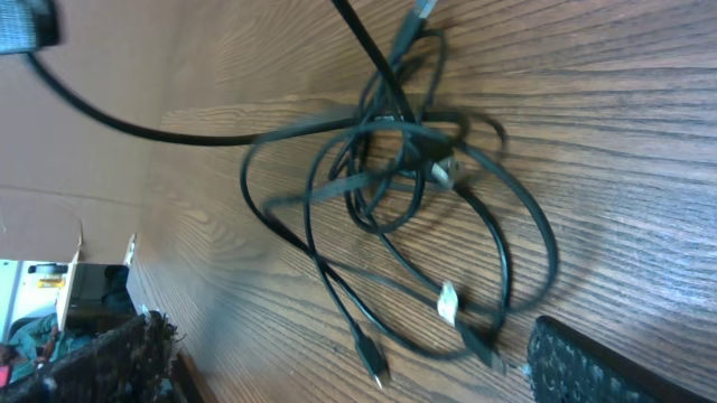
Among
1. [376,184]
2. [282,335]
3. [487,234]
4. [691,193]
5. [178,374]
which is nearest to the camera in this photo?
[691,193]

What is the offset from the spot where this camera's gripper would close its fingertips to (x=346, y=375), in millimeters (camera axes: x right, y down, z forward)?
(-6, 91, 164)

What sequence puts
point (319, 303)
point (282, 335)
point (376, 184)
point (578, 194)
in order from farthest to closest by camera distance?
point (282, 335) > point (319, 303) > point (376, 184) > point (578, 194)

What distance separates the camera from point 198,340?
47.3 cm

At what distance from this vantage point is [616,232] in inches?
5.99

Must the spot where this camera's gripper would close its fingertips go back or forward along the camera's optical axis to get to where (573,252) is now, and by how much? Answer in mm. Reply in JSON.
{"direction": "forward", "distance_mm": 69}

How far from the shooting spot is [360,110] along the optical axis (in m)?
0.29

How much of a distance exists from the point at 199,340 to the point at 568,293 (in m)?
0.45

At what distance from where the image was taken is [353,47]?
0.32 metres

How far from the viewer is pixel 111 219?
829mm

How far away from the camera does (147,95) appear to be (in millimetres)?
839

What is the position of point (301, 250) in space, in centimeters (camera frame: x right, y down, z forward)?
(-4.8, 4.5, 32.5)

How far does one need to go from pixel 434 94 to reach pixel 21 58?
86.0 centimetres

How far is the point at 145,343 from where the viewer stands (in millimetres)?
82

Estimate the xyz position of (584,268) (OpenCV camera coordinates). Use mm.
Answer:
(101, 30, 159)

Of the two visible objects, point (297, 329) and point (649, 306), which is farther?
point (297, 329)

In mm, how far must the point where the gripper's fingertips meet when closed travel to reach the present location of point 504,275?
117

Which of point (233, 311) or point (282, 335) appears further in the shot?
point (233, 311)

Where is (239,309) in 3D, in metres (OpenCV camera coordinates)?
(-0.128, 0.121, 0.400)

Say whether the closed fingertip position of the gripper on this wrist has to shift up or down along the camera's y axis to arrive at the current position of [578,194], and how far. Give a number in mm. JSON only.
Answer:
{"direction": "up", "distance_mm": 37}

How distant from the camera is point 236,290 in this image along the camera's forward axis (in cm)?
41.1

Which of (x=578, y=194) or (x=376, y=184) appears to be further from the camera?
(x=376, y=184)

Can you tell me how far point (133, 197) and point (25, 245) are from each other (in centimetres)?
21.6

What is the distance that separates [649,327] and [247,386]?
343 millimetres

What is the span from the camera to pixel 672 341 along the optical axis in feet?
0.44

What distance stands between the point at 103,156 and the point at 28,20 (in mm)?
829

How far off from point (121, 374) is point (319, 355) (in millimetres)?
229
